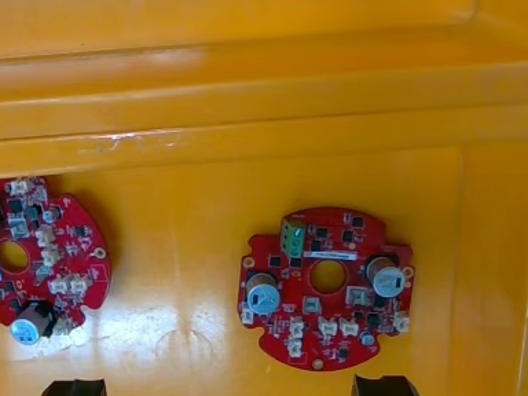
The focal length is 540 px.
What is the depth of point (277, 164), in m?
0.270
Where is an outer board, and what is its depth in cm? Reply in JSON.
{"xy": [26, 260], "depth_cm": 28.2}
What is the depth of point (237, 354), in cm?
30.7
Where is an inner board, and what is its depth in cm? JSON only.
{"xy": [323, 289], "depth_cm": 28.6}
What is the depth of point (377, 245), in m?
0.279
